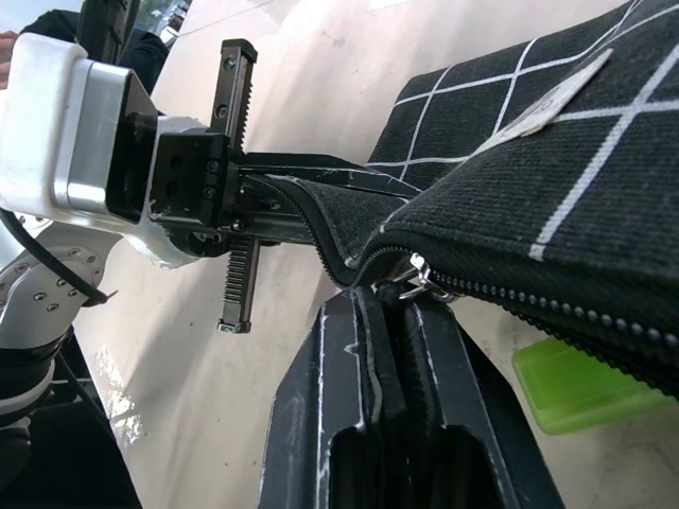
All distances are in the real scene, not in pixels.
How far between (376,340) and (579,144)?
1.77 inches

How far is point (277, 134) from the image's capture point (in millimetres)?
304

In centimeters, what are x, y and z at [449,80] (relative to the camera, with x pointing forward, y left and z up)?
(18.7, -5.2, 7.8)

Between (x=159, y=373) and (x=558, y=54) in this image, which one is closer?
(x=558, y=54)

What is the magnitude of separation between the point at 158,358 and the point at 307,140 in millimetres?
191

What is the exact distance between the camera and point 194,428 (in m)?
0.25

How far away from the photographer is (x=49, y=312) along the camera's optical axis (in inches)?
8.66

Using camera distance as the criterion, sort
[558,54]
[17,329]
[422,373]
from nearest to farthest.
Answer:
[422,373] < [558,54] < [17,329]

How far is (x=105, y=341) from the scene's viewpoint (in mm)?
389

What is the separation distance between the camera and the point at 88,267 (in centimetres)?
22.2

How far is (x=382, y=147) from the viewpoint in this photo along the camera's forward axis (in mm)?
207

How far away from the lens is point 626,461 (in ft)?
0.34

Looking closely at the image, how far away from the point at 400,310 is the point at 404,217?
18 millimetres

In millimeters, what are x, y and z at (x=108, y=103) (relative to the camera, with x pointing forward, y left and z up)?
(108, 58, 39)

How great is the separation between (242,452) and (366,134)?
18.1 centimetres

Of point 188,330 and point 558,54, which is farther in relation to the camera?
point 188,330

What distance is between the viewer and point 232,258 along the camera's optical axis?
17.4 cm
